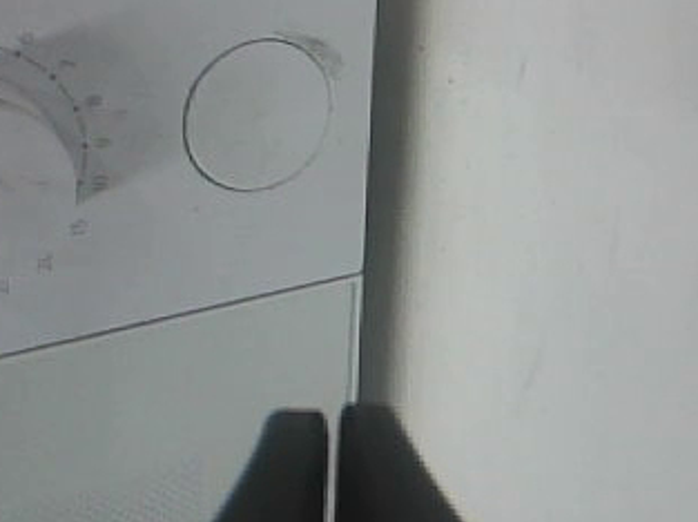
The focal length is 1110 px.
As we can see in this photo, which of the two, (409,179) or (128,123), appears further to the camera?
(409,179)

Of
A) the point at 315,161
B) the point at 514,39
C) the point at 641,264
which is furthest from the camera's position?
the point at 315,161

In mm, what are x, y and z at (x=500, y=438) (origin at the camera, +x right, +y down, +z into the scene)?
(36, 42, 269)

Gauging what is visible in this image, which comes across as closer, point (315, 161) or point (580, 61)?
point (580, 61)

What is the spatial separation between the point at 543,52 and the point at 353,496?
14.9cm

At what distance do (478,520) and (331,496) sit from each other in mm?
194

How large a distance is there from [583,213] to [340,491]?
0.138 metres

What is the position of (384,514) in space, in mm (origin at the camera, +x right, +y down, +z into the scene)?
(3, 21, 93)

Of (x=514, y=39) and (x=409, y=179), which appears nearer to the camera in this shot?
(x=514, y=39)

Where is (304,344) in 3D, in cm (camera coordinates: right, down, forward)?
(-1.1, 2.1, 28.0)

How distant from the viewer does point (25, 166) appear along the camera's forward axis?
0.206 m

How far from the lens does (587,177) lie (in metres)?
0.221

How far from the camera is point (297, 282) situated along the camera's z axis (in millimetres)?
271

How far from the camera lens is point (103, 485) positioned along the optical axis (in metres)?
0.270

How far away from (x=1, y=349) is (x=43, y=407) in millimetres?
19

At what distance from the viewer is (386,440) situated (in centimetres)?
10.7

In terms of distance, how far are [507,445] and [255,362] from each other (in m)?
0.064

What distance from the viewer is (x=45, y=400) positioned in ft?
0.825

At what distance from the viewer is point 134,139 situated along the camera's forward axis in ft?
0.763

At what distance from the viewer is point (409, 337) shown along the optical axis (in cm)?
30.0

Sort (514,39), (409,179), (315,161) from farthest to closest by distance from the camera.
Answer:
(409,179), (315,161), (514,39)

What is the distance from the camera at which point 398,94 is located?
28.1 cm

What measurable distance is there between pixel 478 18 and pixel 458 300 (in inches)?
2.74
